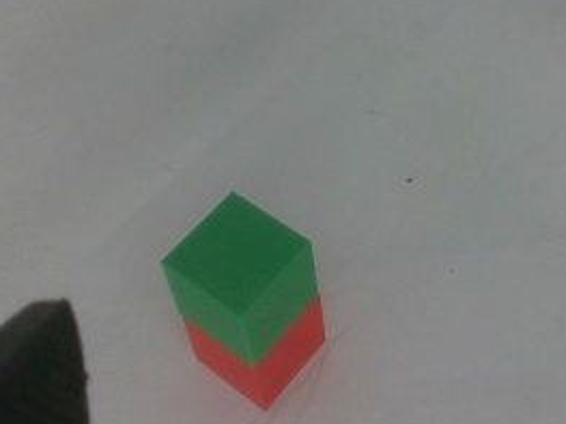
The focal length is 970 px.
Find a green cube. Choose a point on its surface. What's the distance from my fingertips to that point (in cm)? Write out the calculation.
Where the fingertips would meet: at (389, 370), depth: about 11.9 cm
Green cube: at (239, 265), depth: about 43.5 cm
Ahead = object depth - fingertip depth = 43.5 - 11.9 = 31.6 cm
Right of the fingertips: about -5.6 cm
Down from the fingertips: about 3.5 cm
Total distance = sqrt(ahead^2 + right^2 + down^2) = sqrt(31.6^2 + (-5.6)^2 + 3.5^2) = 32.3 cm
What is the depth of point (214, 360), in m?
0.51
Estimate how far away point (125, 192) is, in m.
0.64
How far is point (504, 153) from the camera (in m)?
0.62
